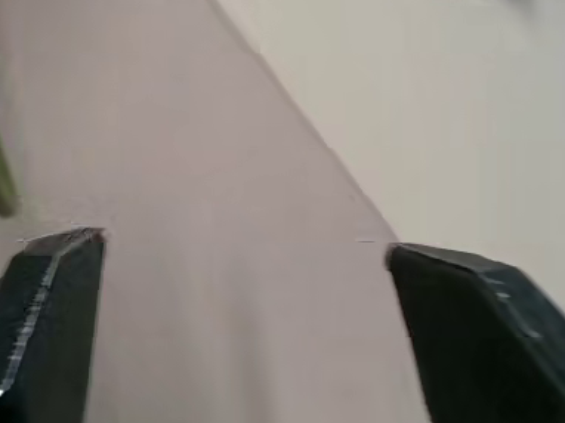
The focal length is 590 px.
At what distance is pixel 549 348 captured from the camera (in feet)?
0.221

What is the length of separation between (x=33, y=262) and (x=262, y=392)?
15.2 cm

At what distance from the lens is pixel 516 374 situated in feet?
0.227

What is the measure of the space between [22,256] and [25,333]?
1.6 cm

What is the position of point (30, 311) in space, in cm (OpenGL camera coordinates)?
(-2.9, -1.1, -6.4)

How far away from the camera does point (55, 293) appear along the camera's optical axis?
0.226ft

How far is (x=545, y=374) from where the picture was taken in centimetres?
6.6

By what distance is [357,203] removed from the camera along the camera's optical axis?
0.288m

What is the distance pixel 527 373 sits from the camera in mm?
67

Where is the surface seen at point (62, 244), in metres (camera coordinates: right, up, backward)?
(-0.031, -0.005, -0.080)

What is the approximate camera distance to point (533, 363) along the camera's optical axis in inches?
2.63

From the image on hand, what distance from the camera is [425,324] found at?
0.302 feet

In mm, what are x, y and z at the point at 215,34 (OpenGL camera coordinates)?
(-33, 85, -280)

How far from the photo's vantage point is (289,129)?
0.936 feet
